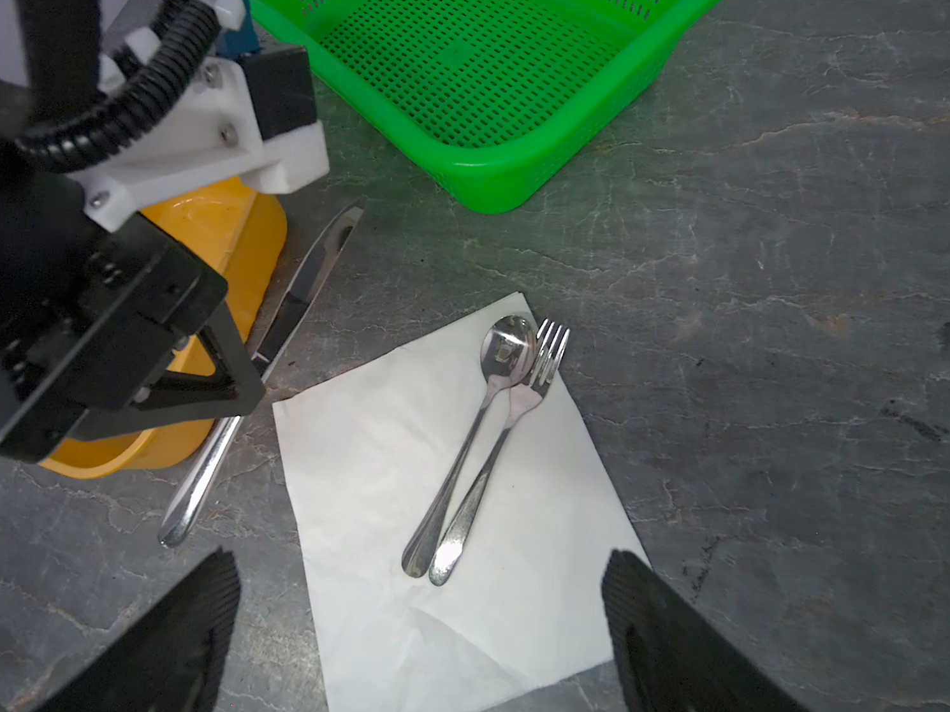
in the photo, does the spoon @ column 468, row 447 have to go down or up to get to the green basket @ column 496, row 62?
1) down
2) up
2) up
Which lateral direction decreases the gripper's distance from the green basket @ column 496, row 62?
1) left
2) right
2) right
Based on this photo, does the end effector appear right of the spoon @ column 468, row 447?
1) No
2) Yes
1) No
